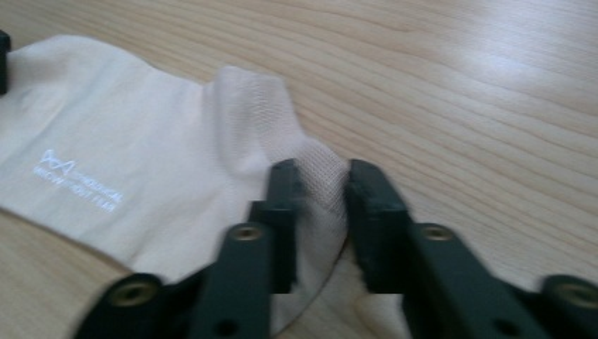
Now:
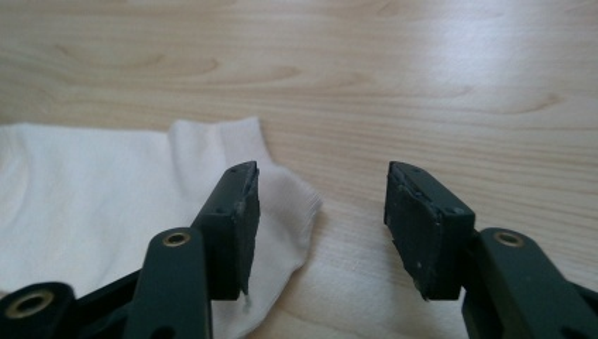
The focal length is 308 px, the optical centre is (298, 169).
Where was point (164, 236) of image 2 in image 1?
on the gripper
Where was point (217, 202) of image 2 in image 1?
on the gripper
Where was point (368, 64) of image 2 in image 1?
out of view
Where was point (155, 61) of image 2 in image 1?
out of view
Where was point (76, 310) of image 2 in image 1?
on the gripper
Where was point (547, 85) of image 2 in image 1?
out of view
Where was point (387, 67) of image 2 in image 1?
out of view
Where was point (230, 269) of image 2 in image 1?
on the gripper
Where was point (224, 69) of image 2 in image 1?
out of view
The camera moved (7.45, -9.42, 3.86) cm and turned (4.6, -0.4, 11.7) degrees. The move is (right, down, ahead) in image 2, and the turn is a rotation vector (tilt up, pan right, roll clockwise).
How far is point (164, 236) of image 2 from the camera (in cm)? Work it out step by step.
Same point in image 1: it moves with the camera, so can't triangulate
Depth ~ 6.6 cm
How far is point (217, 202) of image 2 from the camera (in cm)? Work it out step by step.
Same point in image 1: it moves with the camera, so can't triangulate
Depth ~ 7.3 cm
